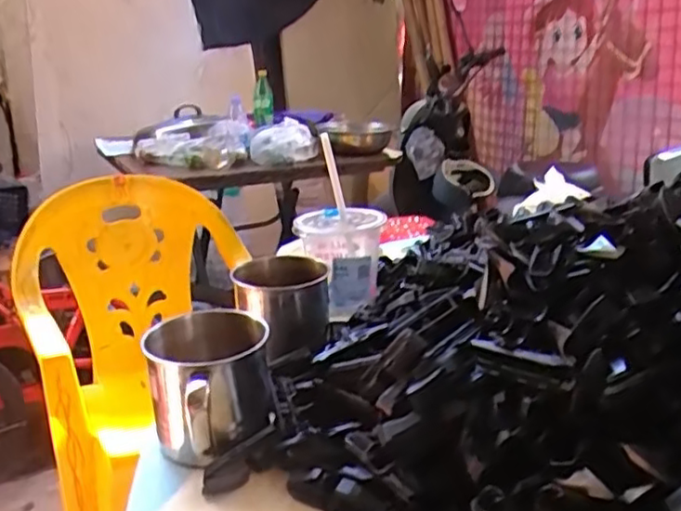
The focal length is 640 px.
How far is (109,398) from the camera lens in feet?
4.588

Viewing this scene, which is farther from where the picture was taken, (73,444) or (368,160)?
(368,160)

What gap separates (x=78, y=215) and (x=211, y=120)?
72.3cm

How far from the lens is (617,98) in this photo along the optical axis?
2.392 m

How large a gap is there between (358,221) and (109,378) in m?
1.002

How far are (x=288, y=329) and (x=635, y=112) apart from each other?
217.6cm

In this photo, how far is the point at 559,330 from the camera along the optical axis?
1.316 feet

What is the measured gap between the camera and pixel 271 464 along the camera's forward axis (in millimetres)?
468

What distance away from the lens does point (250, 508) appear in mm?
436

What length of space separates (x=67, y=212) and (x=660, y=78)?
197.5cm

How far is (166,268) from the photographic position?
60.52 inches

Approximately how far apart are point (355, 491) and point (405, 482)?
0.033 meters

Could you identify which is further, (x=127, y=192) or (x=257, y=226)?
(x=257, y=226)

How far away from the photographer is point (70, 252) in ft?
4.617

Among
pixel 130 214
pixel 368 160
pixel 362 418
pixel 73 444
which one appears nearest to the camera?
pixel 362 418

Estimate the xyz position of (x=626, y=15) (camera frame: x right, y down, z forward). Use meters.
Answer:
(1.043, -0.876, 2.335)

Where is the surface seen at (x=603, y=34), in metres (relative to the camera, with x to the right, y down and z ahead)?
(1.004, -0.843, 2.447)

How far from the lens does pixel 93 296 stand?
4.798 feet

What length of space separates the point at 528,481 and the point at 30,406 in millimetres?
1654

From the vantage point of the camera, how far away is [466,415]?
0.397 m

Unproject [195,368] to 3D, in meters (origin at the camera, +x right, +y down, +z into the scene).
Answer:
(-0.101, 0.078, 0.444)

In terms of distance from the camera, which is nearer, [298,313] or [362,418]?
[362,418]

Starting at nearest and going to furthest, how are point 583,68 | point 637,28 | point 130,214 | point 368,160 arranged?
point 130,214 < point 368,160 < point 637,28 < point 583,68
